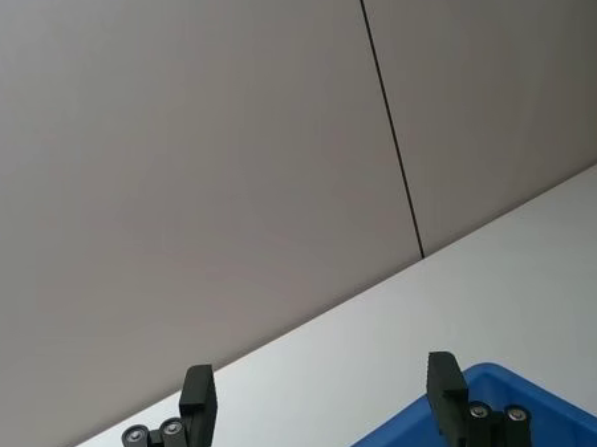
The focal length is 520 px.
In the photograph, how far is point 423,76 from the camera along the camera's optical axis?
61.2 cm

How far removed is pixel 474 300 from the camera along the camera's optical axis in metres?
0.55

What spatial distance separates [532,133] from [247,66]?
415mm

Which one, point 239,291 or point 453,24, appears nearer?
point 239,291

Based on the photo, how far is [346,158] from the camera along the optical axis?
58.7cm

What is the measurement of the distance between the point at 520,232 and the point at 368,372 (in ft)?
0.96

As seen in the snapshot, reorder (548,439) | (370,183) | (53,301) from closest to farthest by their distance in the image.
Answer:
(548,439) < (53,301) < (370,183)

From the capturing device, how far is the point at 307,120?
0.56 metres

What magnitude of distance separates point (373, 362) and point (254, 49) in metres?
0.33

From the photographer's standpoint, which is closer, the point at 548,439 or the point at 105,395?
the point at 548,439

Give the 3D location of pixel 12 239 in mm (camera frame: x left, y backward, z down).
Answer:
(248, -449, 14)

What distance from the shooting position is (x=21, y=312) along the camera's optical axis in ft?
1.50

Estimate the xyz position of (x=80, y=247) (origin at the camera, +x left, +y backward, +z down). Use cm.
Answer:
(19.9, -47.4, 2.2)

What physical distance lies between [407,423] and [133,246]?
30.2 centimetres

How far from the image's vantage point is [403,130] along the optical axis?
61.5 centimetres

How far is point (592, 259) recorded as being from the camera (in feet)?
1.81

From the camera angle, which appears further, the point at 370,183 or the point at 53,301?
the point at 370,183

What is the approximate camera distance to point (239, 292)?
556 mm

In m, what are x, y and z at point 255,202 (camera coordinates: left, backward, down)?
(0.045, -0.546, -0.022)

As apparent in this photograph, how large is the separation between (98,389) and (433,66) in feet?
1.66

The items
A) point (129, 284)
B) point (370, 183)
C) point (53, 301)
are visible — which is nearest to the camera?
point (53, 301)

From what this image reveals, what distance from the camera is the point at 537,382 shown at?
0.42 meters

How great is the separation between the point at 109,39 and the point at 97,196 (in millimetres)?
142
